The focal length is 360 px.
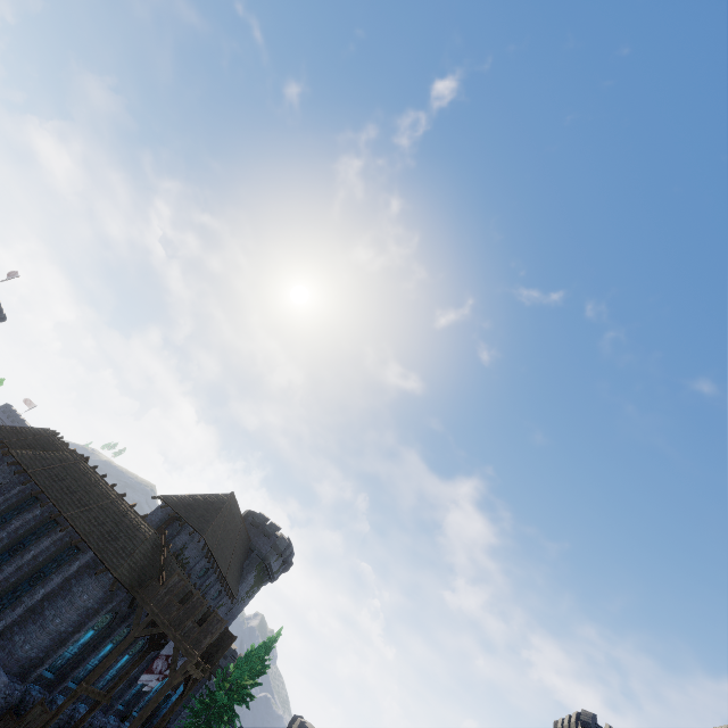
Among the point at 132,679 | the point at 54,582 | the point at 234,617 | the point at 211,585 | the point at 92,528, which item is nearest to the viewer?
the point at 54,582

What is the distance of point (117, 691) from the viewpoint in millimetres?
27766

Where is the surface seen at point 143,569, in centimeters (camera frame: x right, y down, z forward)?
(-1544, 1440, 2553)

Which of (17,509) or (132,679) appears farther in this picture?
(132,679)

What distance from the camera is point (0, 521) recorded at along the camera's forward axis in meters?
25.3

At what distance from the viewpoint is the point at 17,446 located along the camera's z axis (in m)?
33.5

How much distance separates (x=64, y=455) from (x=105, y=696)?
18.0 m

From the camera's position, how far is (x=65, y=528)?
2448cm

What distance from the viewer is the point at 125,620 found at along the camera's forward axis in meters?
25.1

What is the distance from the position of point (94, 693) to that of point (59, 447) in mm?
22677

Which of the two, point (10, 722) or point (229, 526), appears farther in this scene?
point (229, 526)

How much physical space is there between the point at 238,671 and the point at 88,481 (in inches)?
1009

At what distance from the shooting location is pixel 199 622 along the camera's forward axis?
82.9 feet

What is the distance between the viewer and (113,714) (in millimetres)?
28422

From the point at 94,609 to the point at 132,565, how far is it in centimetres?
283

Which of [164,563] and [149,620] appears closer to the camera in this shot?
[149,620]

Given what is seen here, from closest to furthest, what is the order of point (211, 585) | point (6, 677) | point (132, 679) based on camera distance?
1. point (6, 677)
2. point (132, 679)
3. point (211, 585)

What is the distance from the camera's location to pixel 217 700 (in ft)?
118

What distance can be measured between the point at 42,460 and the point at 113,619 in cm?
1400

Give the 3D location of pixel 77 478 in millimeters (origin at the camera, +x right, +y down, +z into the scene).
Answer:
(-22719, 9078, 28906)

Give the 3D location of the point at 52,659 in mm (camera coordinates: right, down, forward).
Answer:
(-18082, 17156, 21156)

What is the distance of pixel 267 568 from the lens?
47.1m

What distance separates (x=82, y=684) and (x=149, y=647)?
429 cm
